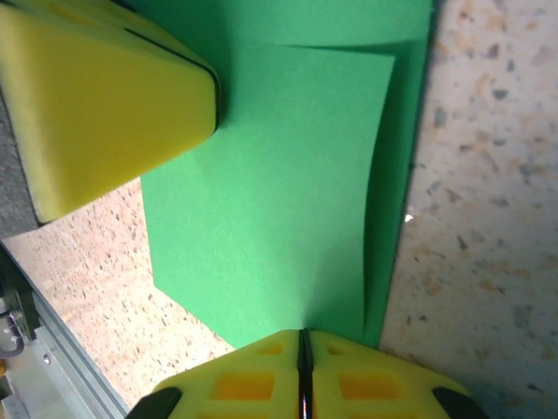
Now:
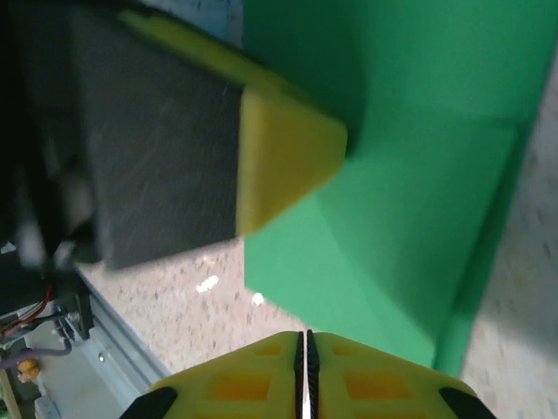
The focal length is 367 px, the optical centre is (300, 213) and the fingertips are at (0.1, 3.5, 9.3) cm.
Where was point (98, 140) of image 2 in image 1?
out of view
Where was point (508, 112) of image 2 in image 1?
[395, 36]
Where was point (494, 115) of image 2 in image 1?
[378, 42]
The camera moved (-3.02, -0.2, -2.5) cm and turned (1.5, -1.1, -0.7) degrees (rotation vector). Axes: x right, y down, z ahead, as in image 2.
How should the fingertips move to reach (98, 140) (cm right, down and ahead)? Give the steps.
In image 1: out of view, so can't triangulate
Depth by eye ≈ 7.4 cm
Right of the camera = (x − centre x) × depth / focal length = (98 − 300) × 7.4 / 367 = -4.1 cm
Down from the camera = (y − centre y) × depth / focal length = (140 − 213) × 7.4 / 367 = -1.5 cm
From the fingertips = (right, down, depth) − fingertips = (-4.1, -1.5, 7.4) − (0.1, 3.5, 9.3) = (-4.2, -5.0, -1.9) cm
Is that point where the fingertips would close? no
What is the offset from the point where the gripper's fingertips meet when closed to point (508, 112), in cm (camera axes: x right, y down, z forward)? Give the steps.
In image 1: (395, 36)
Lens distortion: small
Without the rotation = (395, 36) rotated by (-1.5, 1.1, 0.7) degrees = (403, 48)
Parallax in x = 403 − 508 = -105 px
Pixels from centre = 403 − 300 = 103 px
Depth = (focal length × move right − pixels from centre × move ahead) / parallax = (367 × (-3.02) − 103 × (-2.5)) / (-105) = (-1108.34 − (-257.5)) / (-105) = -850.84 / (-105) = 8.1 cm
Right of the camera = (x − centre x) × depth / focal length = (508 − 300) × 8.1 / 367 = 4.6 cm
Down from the camera = (y − centre y) × depth / focal length = (112 − 213) × 8.1 / 367 = -2.2 cm
From the fingertips = (right, down, depth) − fingertips = (4.6, -2.2, 8.1) − (0.1, 3.5, 9.3) = (4.5, -5.7, -1.2) cm
Is that point where the fingertips would close? no
